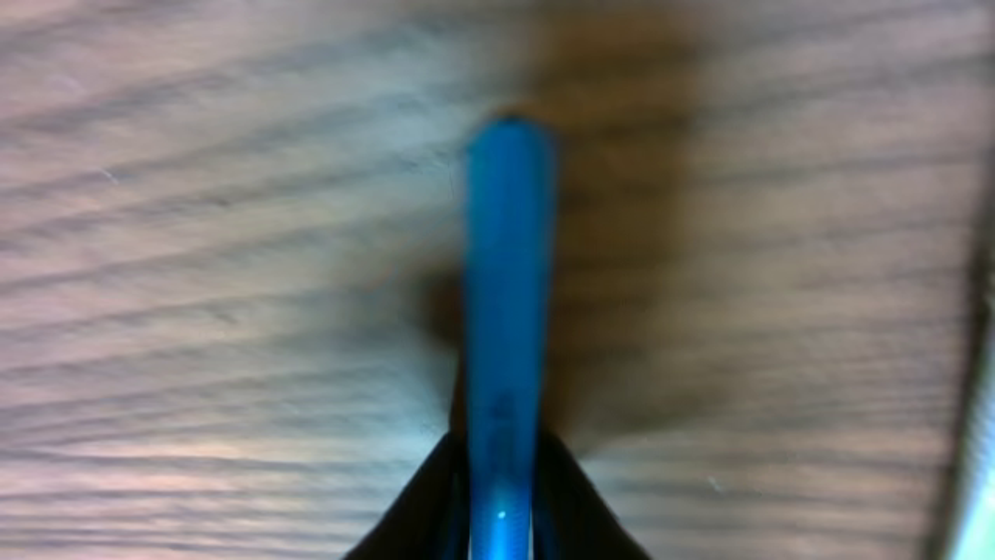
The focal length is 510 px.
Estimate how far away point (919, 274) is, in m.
0.080
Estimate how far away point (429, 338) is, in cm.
9.1
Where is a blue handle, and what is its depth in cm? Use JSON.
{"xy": [513, 196], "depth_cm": 7.7}
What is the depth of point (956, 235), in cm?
7.8
